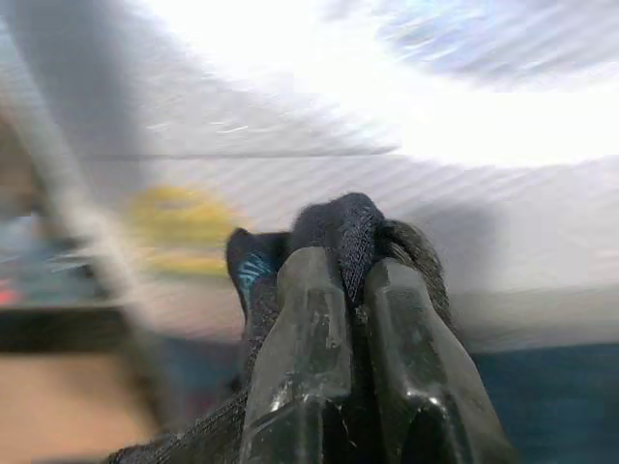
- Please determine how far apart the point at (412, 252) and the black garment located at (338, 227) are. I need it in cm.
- 2.0 cm
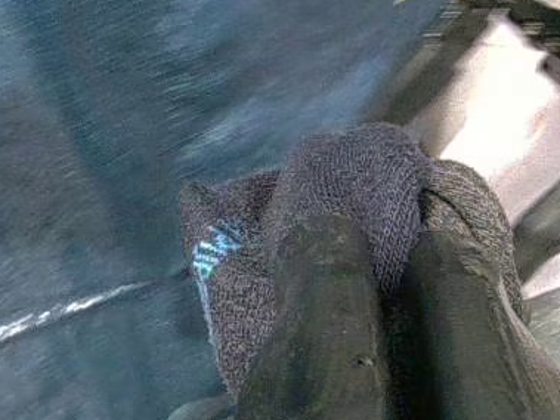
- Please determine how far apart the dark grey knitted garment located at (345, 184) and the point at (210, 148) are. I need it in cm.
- 18.8 cm
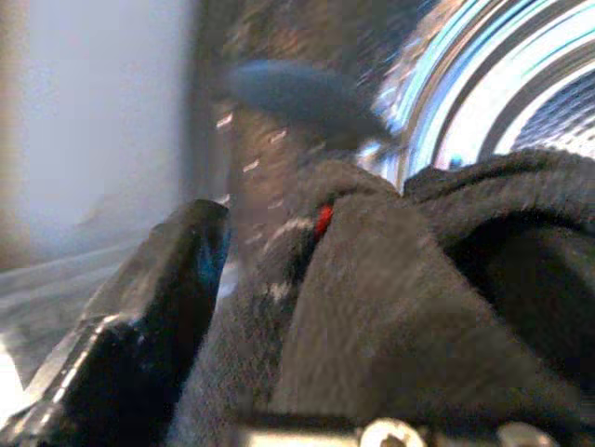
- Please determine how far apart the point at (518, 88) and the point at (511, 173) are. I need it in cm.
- 45.4 cm
